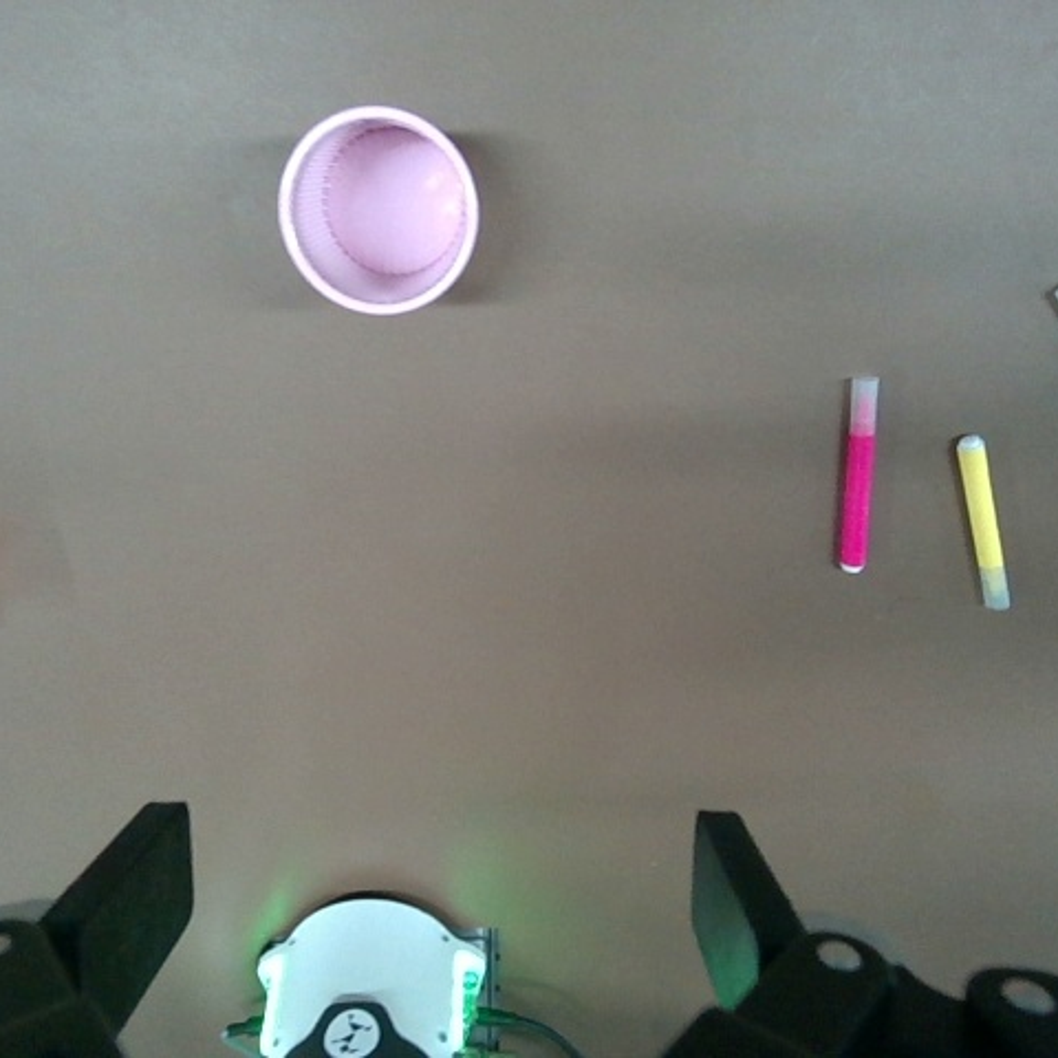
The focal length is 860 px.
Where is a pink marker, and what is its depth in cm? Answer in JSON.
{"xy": [854, 534], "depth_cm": 56.0}
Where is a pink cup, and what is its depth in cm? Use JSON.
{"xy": [380, 203], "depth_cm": 47.2}
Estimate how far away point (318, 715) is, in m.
0.62
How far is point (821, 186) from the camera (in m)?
0.48
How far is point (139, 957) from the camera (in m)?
0.13
